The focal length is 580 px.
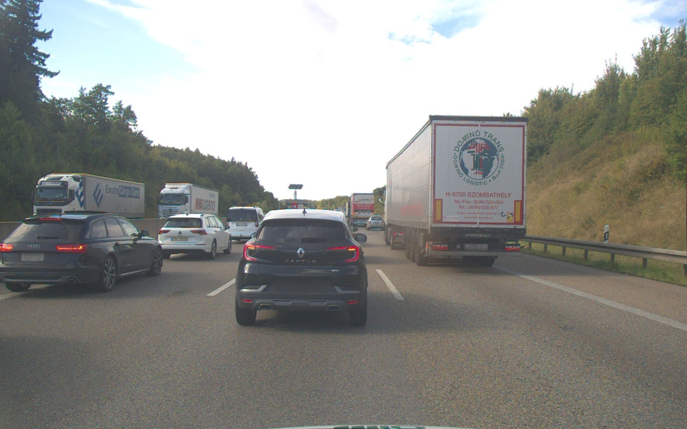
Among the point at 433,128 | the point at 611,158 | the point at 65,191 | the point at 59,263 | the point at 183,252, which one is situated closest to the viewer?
the point at 59,263

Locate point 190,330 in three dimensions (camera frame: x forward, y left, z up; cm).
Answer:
(750, 206, -148)

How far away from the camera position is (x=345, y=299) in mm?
7270

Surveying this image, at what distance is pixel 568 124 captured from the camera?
58.1 metres

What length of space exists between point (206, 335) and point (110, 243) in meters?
4.95

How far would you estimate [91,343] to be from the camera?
6683 millimetres

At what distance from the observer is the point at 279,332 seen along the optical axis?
741 cm

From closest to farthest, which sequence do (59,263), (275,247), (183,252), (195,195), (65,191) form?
(275,247) → (59,263) → (183,252) → (65,191) → (195,195)

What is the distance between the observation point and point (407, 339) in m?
7.06

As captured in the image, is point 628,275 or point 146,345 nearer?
point 146,345

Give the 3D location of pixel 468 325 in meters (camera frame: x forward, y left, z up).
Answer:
(8.13, -1.68, -1.53)

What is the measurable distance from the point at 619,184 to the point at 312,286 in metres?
30.4

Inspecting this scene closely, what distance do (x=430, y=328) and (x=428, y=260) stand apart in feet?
32.5

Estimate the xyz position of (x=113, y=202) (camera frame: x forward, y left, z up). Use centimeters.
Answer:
(4875, 1992, 65)

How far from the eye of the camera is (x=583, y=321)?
8.56 m

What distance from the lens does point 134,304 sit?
9644 millimetres

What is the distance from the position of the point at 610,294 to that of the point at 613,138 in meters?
39.4

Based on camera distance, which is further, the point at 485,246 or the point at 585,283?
the point at 485,246

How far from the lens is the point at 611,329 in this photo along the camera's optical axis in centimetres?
793

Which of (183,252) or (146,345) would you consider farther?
(183,252)

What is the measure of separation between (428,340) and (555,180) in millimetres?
42221

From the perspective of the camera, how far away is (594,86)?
58721 mm

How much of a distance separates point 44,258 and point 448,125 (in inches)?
380
